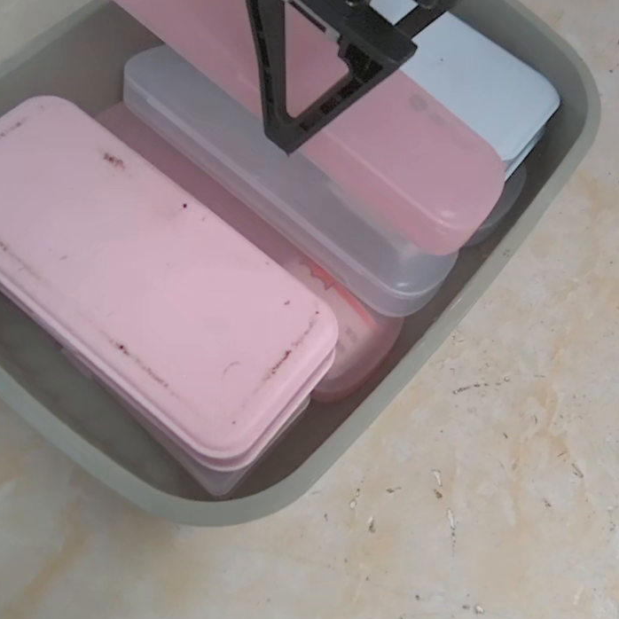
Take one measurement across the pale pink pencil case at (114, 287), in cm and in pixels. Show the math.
Real size: about 8.9 cm
Edges: (63, 347), (192, 197)
Size in pixels = sqrt((192 - 63)^2 + (347 - 197)^2) = 198 px
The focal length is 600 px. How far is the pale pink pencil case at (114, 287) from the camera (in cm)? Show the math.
Depth = focal length * real size / size in pixels = 600 * 8.9 / 198 = 27.0 cm
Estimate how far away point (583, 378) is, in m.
0.34
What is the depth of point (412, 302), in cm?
33.3
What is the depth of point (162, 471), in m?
0.29
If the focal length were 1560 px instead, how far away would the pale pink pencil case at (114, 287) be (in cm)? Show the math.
Depth = focal length * real size / size in pixels = 1560 * 8.9 / 198 = 70.1 cm
